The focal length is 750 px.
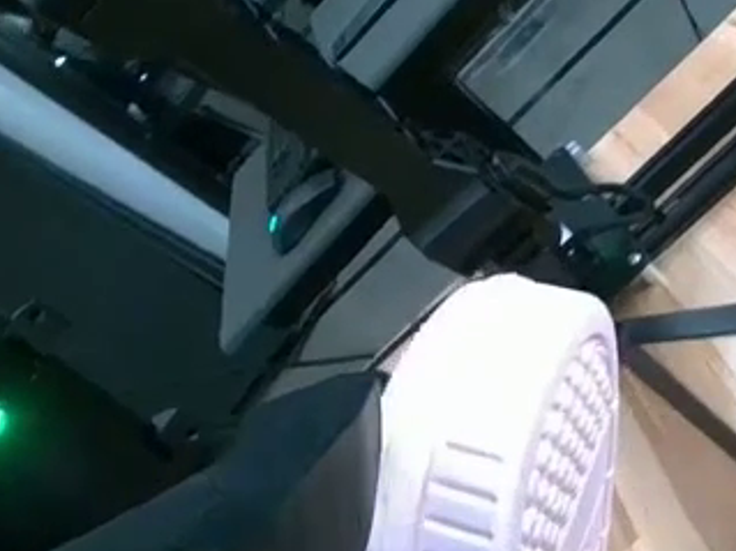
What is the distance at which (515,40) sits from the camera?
308.7 centimetres

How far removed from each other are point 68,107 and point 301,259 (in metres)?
2.722

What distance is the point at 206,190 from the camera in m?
3.526

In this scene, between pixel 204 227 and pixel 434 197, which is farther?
pixel 204 227

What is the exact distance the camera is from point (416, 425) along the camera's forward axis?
11.5 centimetres

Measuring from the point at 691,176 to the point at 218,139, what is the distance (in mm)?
3308

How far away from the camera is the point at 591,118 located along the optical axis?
2.292 metres

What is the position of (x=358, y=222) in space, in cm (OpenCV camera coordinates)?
(-0.7, -6.4, 91.3)

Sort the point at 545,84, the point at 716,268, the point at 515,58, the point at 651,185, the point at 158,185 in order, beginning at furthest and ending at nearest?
the point at 158,185 → the point at 515,58 → the point at 545,84 → the point at 651,185 → the point at 716,268

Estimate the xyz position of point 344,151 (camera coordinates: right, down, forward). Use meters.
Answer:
(-0.012, -0.075, 0.456)

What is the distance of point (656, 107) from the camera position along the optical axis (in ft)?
2.036

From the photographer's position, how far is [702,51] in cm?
61.1

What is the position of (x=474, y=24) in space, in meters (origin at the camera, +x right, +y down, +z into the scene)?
(0.120, -0.281, 0.825)

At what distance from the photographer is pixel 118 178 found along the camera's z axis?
341.9 cm

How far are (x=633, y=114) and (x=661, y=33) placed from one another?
1896mm

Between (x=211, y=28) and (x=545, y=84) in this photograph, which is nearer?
(x=211, y=28)

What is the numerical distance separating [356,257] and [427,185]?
45.6 cm

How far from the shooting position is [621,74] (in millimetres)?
2319

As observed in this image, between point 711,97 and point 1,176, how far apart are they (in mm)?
2983

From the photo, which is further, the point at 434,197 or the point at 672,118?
the point at 672,118

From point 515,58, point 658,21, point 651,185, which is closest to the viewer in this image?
point 651,185

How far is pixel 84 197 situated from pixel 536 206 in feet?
9.555

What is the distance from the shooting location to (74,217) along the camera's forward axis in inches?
122.90
